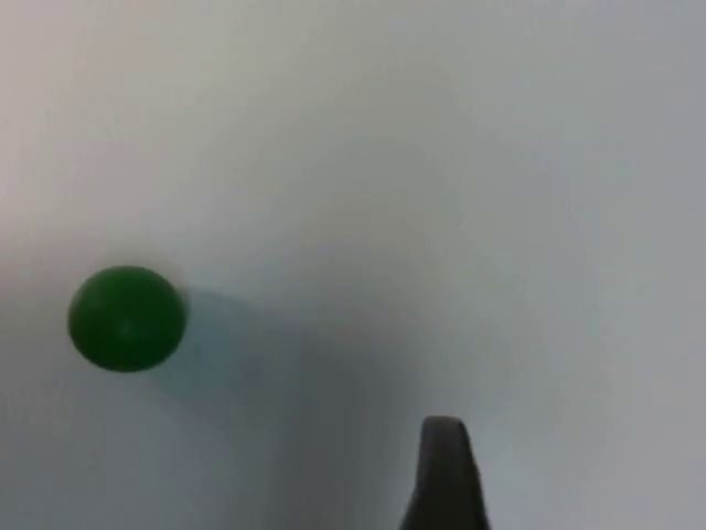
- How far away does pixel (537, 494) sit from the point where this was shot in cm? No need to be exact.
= 29
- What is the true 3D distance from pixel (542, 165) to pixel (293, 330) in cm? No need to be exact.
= 13
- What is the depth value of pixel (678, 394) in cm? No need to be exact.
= 29
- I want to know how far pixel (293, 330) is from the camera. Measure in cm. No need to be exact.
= 30
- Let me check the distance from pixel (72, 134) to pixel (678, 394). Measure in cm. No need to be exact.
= 29
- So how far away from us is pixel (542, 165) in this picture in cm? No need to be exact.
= 30
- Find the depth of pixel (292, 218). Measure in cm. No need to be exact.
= 30
